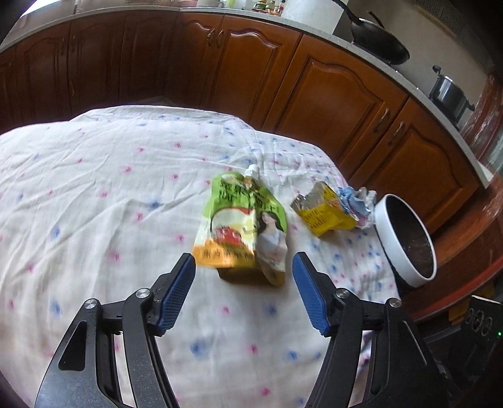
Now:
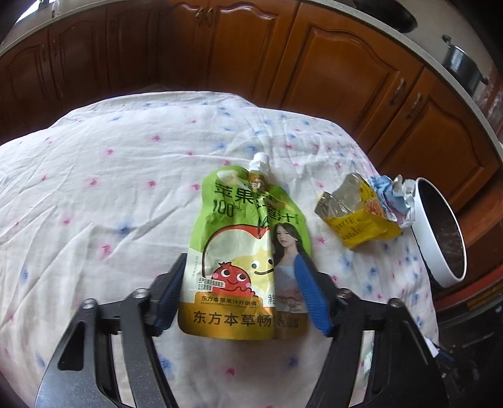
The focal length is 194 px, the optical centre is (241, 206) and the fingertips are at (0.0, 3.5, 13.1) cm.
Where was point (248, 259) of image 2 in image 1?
[240, 225]
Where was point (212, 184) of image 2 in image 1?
[219, 181]
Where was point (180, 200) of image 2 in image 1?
[196, 189]
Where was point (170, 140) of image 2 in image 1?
[188, 148]
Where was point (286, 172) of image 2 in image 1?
[272, 179]
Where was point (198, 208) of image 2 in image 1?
[208, 195]
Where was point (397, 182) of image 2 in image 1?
[361, 192]
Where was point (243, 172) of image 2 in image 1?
[240, 176]
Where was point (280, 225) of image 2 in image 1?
[265, 211]
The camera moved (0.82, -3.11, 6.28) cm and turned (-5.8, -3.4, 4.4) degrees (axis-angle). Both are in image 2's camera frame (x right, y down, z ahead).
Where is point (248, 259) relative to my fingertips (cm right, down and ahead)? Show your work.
Same point in image 1: (240, 225)
Lens distortion: small
Without the rotation = (240, 225) rotated by (5.8, 3.4, -4.4) degrees = (252, 205)
Disparity in y = 205 - 259 = -54 px
Pixels from centre = 205 - 206 = -1 px
Depth = (focal length * move down - pixels from centre * move ahead) / disparity = (194 * (-3.11) - (-1) * 6.28) / (-54) = (-603.34 - (-6.28)) / (-54) = -597.06 / (-54) = 11.1 cm
Right of the camera = (x - centre x) * depth / focal length = (248 - 241) * 11.1 / 194 = 0.4 cm
Down from the camera = (y - centre y) * depth / focal length = (259 - 206) * 11.1 / 194 = 3.0 cm
From the fingertips = (right, down, depth) - fingertips = (0.4, 3.0, 11.1) - (0.0, 3.5, 13.1) = (0.4, -0.5, -2.0) cm
Between the fingers? yes
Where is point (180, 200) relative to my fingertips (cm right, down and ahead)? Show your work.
Same point in image 1: (196, 189)
Lens distortion: small
Without the rotation = (196, 189) rotated by (5.8, 3.4, -4.4) degrees = (206, 172)
Disparity in y = 172 - 200 = -28 px
Pixels from centre = 172 - 206 = -34 px
Depth = (focal length * move down - pixels from centre * move ahead) / disparity = (194 * (-3.11) - (-34) * 6.28) / (-28) = (-603.34 - (-213.52)) / (-28) = -389.82 / (-28) = 13.9 cm
Right of the camera: about -4.6 cm
Down from the camera: about -0.4 cm
From the fingertips = (right, down, depth) - fingertips = (-4.6, -0.4, 13.9) - (0.0, 3.5, 13.1) = (-4.6, -3.9, 0.8) cm
Between the fingers? no
